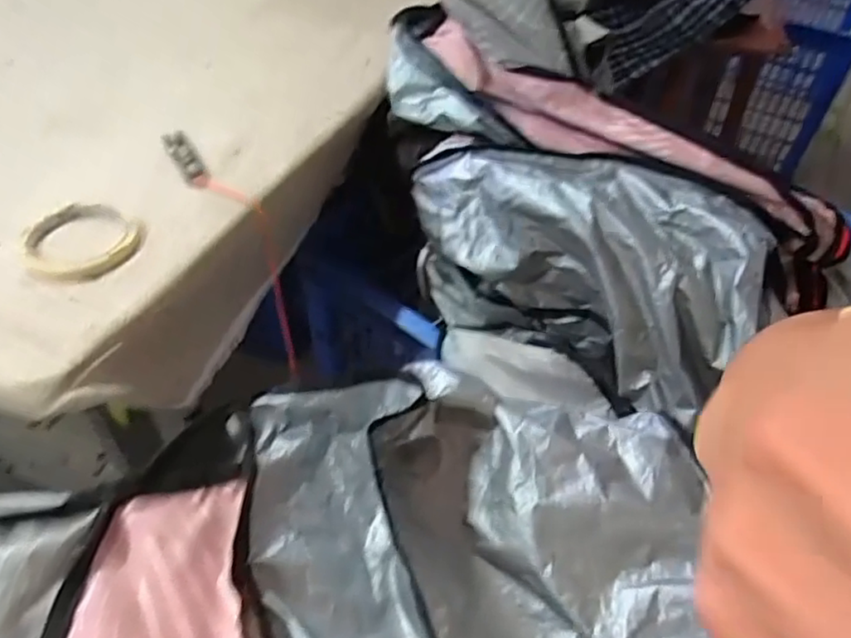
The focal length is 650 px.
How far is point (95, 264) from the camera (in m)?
0.558
